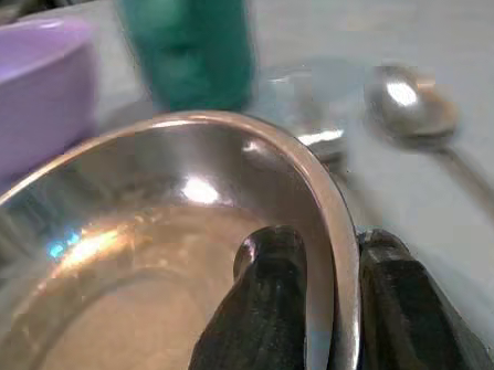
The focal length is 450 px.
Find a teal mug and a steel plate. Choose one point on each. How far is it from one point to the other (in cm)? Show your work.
Teal mug: at (189, 31), depth ≈ 22.6 cm
Steel plate: at (133, 325), depth ≈ 15.0 cm
Offset across the image ≈ 12.9 cm
Depth offset = 22.6 - 15.0 = 7.6 cm
Straight-line distance = √(offset across the image² + depth offset²) = √(12.9² + 7.6²) = 15.0 cm
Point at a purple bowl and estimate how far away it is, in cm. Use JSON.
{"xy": [7, 99], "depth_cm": 21.1}
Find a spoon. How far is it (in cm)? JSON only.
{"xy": [421, 116], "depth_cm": 22.1}
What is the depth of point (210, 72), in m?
0.247
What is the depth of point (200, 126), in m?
0.150
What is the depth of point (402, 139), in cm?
23.3
